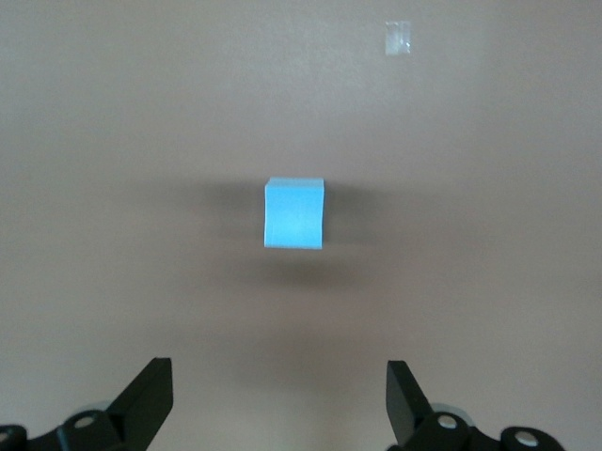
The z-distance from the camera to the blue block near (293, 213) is 35.0 centimeters.
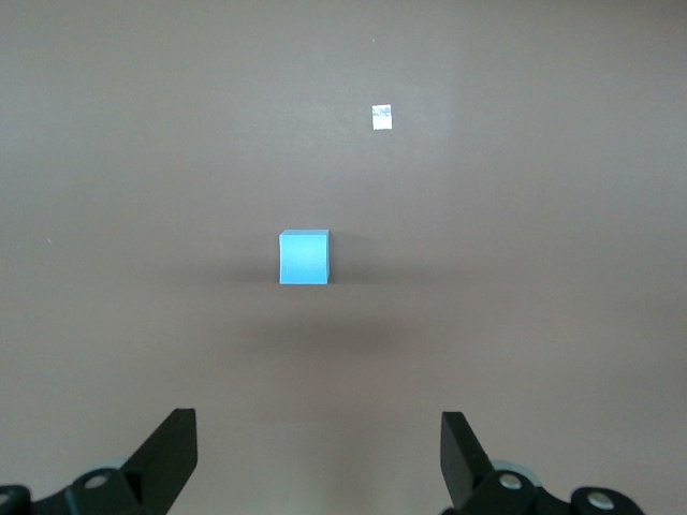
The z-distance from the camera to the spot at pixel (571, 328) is 58.7 centimeters.
